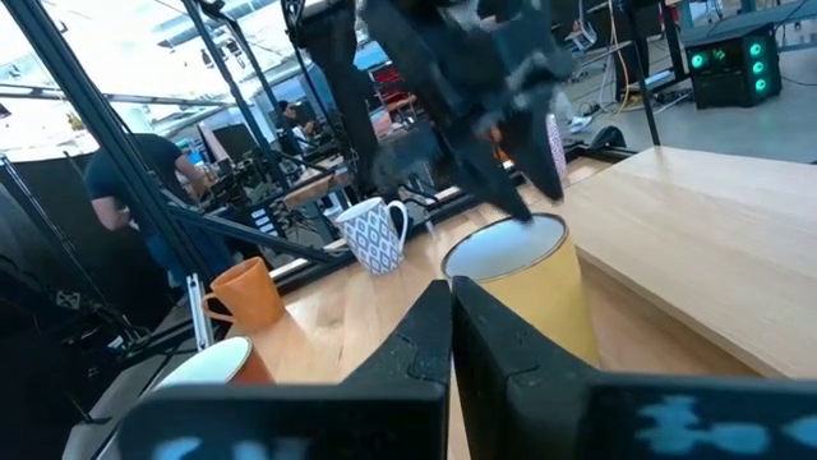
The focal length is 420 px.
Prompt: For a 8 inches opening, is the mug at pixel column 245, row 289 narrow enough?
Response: Yes.

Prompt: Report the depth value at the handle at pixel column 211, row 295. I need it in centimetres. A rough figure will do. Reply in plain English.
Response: Along the camera's viewing axis, the handle at pixel column 211, row 295 is 67 centimetres out.

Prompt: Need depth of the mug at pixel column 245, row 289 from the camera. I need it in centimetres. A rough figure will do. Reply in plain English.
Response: In this image, the depth of the mug at pixel column 245, row 289 is roughly 65 centimetres.

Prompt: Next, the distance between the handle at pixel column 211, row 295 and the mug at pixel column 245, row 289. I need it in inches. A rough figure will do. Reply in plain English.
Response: A string stretched from the handle at pixel column 211, row 295 to the mug at pixel column 245, row 289 would measure 3 inches.

